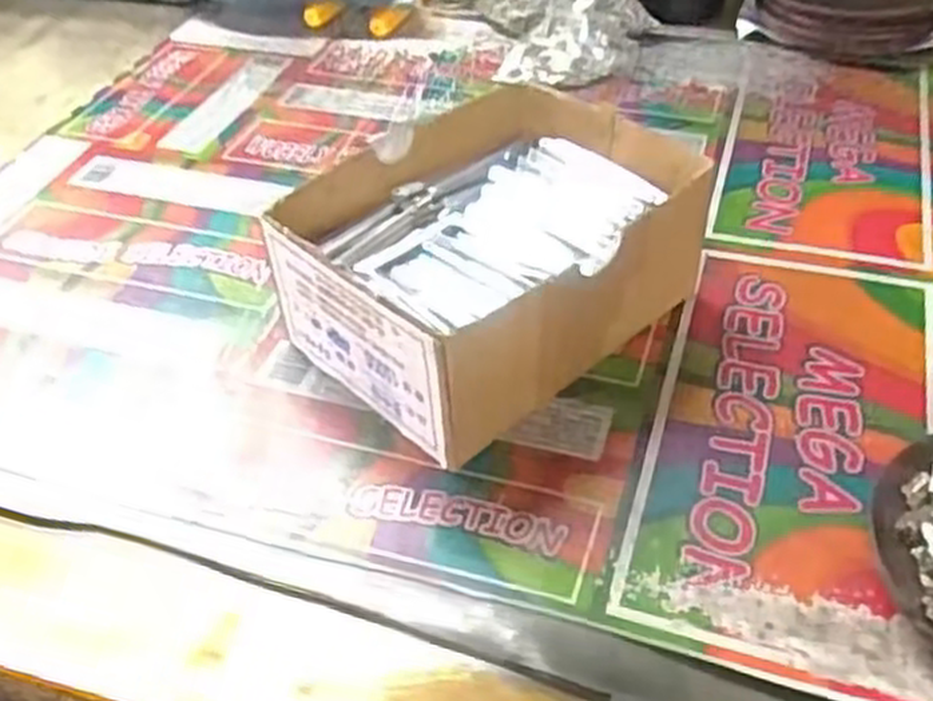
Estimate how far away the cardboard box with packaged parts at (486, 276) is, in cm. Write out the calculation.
Opposite edges: (326, 374), (655, 130)
Physical size ~ 18.2 cm
Apparent size = sqrt((655 - 326)**2 + (374 - 130)**2) = 410 px
Focal length ~ 940 px
Depth = focal length * physical size / apparent size = 940 * 18.2 / 410 = 41.7 cm
